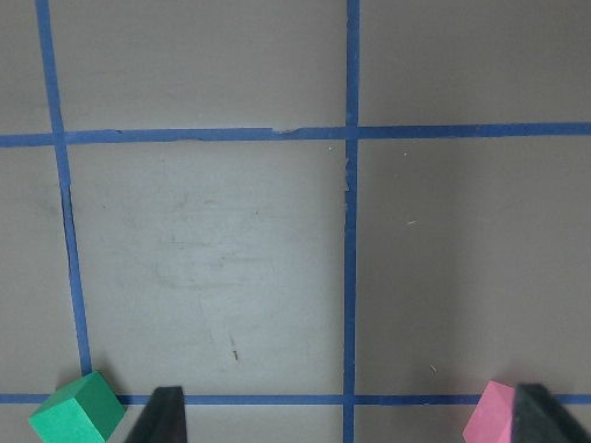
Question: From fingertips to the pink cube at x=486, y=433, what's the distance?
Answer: approx. 34.2 centimeters

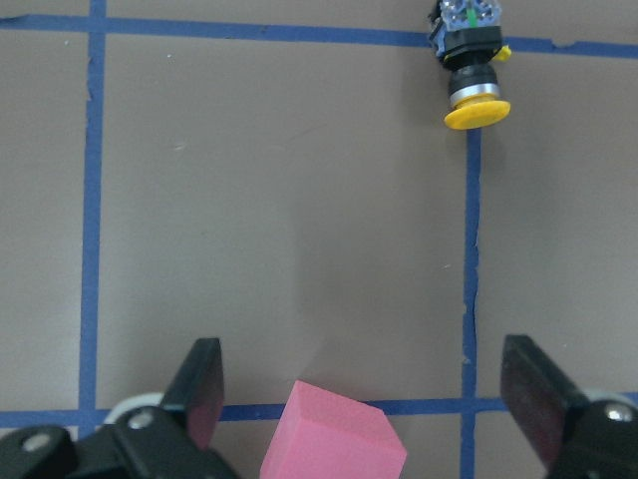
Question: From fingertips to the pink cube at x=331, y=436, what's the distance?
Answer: approx. 9.5 centimeters

